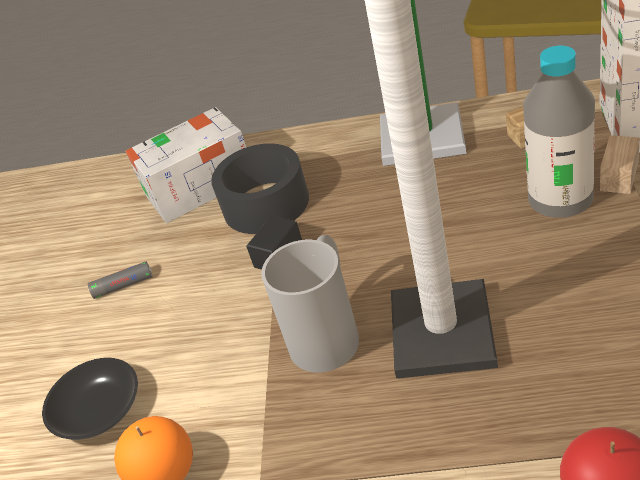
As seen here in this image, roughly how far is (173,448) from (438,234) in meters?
0.27

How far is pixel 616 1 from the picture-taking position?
0.78 m

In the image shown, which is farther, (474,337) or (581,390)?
(474,337)

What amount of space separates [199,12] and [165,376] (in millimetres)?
2626

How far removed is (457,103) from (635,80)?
0.22 meters

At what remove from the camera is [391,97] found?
55.3cm

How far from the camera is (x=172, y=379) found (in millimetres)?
757

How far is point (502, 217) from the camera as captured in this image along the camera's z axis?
823 mm

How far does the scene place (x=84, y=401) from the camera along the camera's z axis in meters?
0.75

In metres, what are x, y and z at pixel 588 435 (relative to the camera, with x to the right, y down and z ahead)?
(0.185, 0.135, 0.562)

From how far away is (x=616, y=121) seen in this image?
847 mm

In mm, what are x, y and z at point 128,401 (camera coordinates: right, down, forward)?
(-173, 146, 738)

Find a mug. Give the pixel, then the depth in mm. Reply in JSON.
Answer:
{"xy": [315, 310], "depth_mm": 672}

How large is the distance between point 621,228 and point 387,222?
23.0cm

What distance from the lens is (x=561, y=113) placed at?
28.67 inches

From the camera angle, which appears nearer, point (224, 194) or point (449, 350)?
point (449, 350)

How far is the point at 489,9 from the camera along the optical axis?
5.787ft

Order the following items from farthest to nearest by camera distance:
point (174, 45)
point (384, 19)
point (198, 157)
point (174, 45), point (198, 157), point (384, 19)
